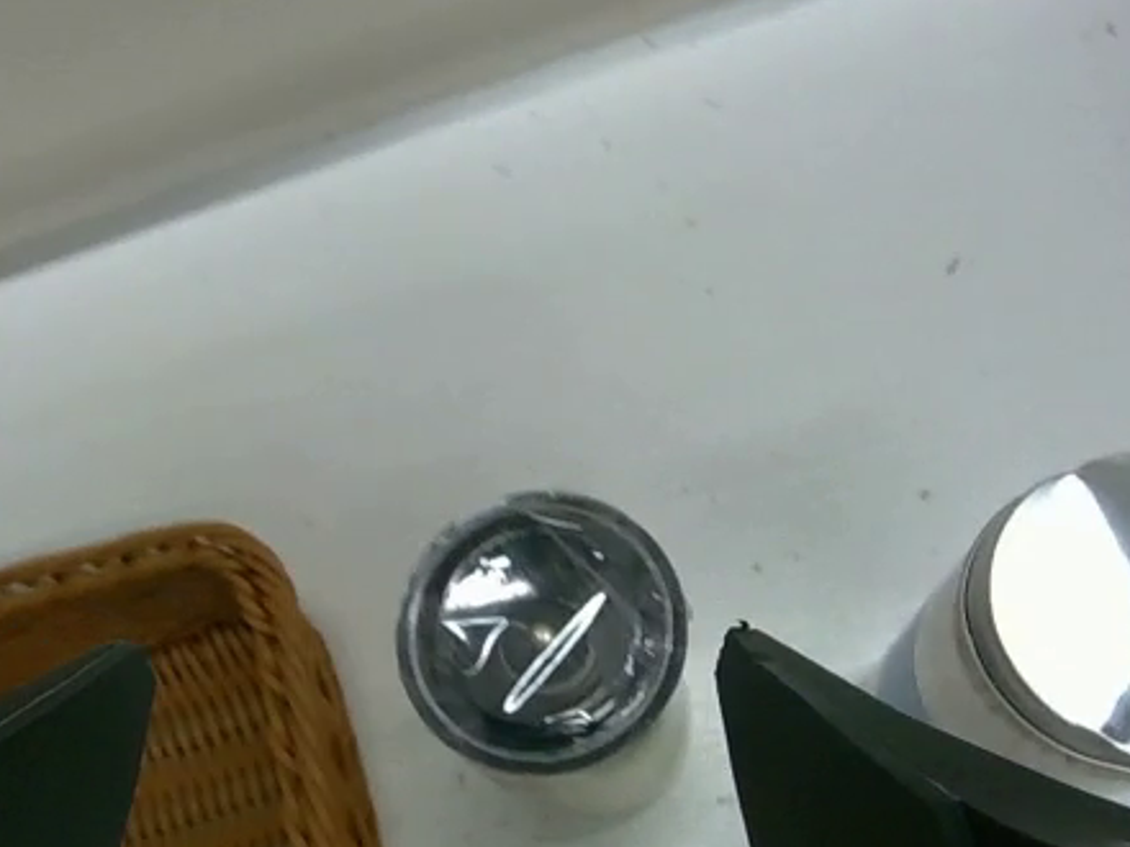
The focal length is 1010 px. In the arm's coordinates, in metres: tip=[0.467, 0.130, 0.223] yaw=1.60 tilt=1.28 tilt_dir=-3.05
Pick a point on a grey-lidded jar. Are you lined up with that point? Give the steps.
Grey-lidded jar: at (543, 630)
Where the gripper would land if it went straight down: (517, 745)
Error right in the picture ~ 0.007 m
Error up in the picture ~ 0.023 m
Picture right, in the arm's axes = (cos(yaw), sin(yaw)) = (cos(1.60), sin(1.60)) = (-0.029, 1.000)
Picture up, in the arm's axes = (-sin(yaw), cos(yaw)) = (-1.000, -0.029)
Move = error right * picture right + error up * picture up = 0.007 * (-0.029, 1.000) + 0.023 * (-1.000, -0.029) = (-0.023, 0.006) m
Target = tip + move = (0.467, 0.130) + (-0.023, 0.006) = (0.444, 0.136) m
Distance to move = sqrt((-0.023)**2 + 0.006**2) = 0.024 m
Lined up (within 0.02 m)? 0.024 >= 0.02, so no
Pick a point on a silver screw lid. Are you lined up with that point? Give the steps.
Silver screw lid: at (1123, 583)
Where the gripper would land if it went straight down: (517, 745)
Error right in the picture ~ 0.114 m
Error up in the picture ~ 0.018 m
Picture right, in the arm's axes = (cos(yaw), sin(yaw)) = (cos(1.60), sin(1.60)) = (-0.029, 1.000)
Picture up, in the arm's axes = (-sin(yaw), cos(yaw)) = (-1.000, -0.029)
Move = error right * picture right + error up * picture up = 0.114 * (-0.029, 1.000) + 0.018 * (-1.000, -0.029) = (-0.021, 0.113) m
Target = tip + move = (0.467, 0.130) + (-0.021, 0.113) = (0.446, 0.243) m
Distance to move = sqrt((-0.021)**2 + 0.113**2) = 0.115 m
Lined up (within 0.02 m)? 0.115 >= 0.02, so no
